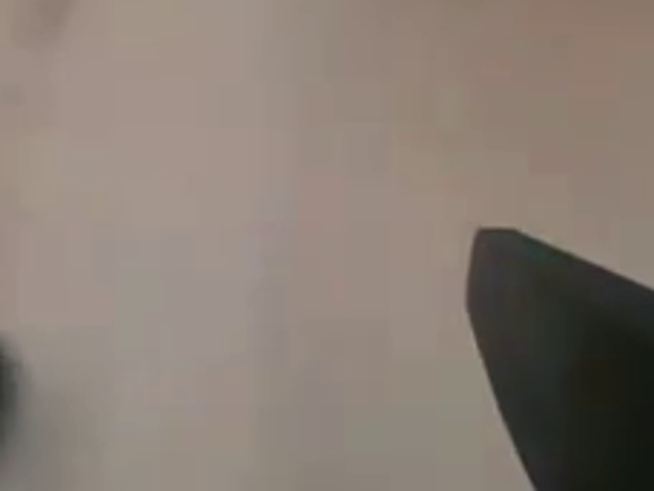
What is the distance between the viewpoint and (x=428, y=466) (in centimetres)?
15.6

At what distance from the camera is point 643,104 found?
203 millimetres

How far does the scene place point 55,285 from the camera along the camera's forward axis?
0.157m

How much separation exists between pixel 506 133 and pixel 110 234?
0.263 ft

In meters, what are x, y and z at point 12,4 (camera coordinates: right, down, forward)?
(-0.065, -0.050, 0.185)

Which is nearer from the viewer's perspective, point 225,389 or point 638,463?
point 638,463

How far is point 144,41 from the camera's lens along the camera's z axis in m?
0.187

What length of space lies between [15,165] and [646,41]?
5.30 inches

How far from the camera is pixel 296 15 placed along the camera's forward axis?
0.198 m

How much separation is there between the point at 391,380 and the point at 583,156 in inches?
2.48

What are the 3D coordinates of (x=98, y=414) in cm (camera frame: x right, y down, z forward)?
(-3.6, 2.7, 14.8)

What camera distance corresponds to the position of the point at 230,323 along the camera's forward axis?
0.161 meters

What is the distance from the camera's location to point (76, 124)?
0.569ft

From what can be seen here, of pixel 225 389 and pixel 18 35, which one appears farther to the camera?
pixel 18 35

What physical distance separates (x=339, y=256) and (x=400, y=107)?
37 mm

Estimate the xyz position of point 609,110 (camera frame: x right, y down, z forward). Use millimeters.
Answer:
(54, -27, 201)

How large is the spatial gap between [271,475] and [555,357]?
0.065m

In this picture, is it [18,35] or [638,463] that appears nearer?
[638,463]

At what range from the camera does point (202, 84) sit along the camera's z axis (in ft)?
0.603

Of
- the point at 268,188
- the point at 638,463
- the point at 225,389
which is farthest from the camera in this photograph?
the point at 268,188

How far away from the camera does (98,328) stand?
155mm

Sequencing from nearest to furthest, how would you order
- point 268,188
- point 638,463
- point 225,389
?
point 638,463
point 225,389
point 268,188

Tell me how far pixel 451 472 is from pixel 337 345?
1.01 inches
